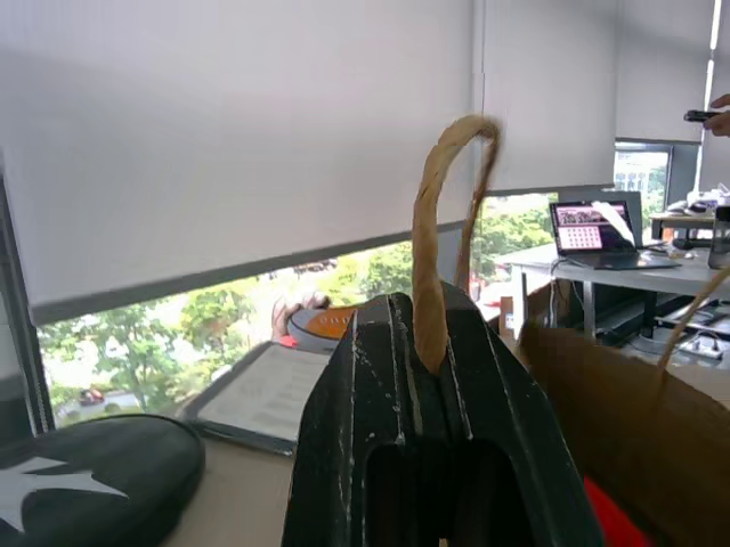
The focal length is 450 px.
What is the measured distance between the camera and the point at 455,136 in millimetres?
73

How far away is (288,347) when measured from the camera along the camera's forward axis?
23.38 inches

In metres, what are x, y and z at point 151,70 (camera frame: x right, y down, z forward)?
(-0.324, -0.307, 0.677)

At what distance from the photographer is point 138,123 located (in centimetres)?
66.7

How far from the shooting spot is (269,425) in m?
0.447

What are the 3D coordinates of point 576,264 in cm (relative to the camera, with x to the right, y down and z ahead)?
(64.4, -2.6, 138.0)

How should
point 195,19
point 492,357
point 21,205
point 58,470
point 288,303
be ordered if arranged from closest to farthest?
point 492,357, point 58,470, point 21,205, point 195,19, point 288,303

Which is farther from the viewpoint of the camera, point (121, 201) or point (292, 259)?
point (292, 259)

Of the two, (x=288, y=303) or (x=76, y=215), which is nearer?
(x=76, y=215)

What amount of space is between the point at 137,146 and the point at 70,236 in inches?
6.48

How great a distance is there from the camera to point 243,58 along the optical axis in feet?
2.625

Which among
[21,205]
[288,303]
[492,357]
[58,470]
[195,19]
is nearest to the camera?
[492,357]

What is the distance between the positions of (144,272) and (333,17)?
2.193 feet

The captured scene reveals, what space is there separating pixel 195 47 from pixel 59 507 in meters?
0.675

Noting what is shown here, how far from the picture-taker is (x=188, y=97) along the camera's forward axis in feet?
2.385

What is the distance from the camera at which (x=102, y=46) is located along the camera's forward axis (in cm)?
62.2

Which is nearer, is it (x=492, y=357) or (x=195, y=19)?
(x=492, y=357)

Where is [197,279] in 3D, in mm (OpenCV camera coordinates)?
(-281, 11, 756)

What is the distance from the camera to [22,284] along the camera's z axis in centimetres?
55.8

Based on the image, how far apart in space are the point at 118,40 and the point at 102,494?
60.2cm

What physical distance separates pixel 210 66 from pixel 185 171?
0.609 feet

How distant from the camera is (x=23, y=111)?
557 mm

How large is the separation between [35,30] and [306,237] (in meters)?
0.534
